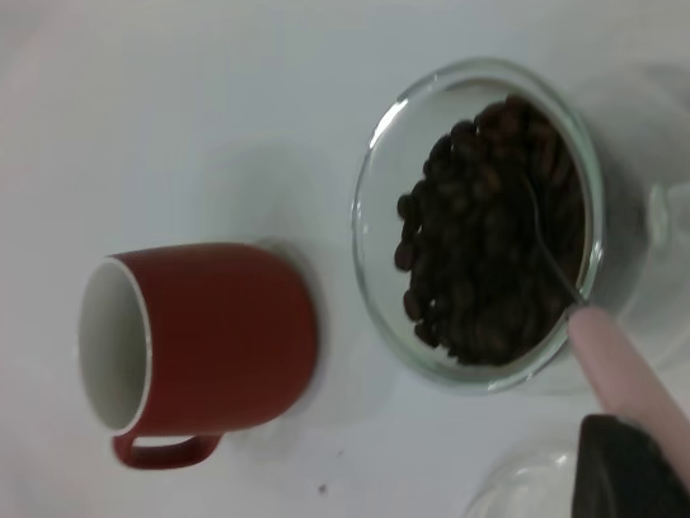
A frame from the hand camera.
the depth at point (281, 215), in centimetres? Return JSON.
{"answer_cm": 39.4}

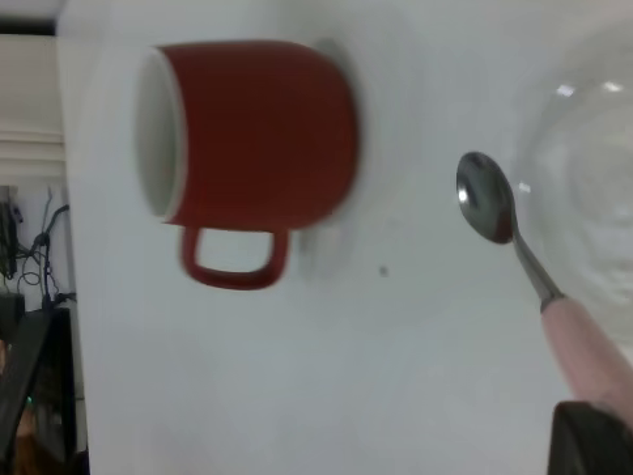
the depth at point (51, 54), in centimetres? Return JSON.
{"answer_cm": 96.4}

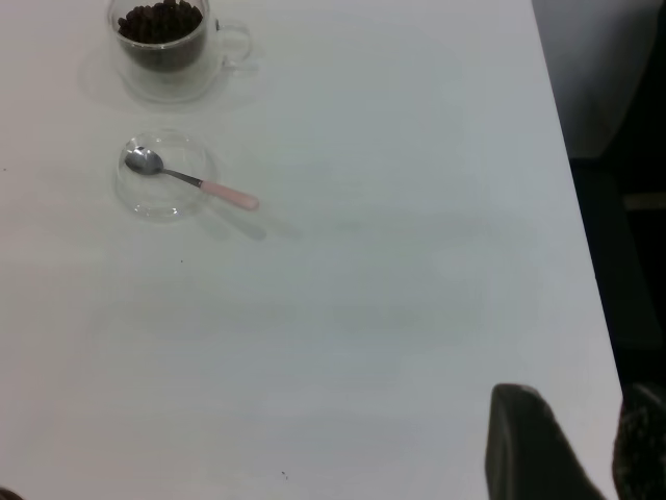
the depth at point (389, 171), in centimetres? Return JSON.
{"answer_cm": 56.0}

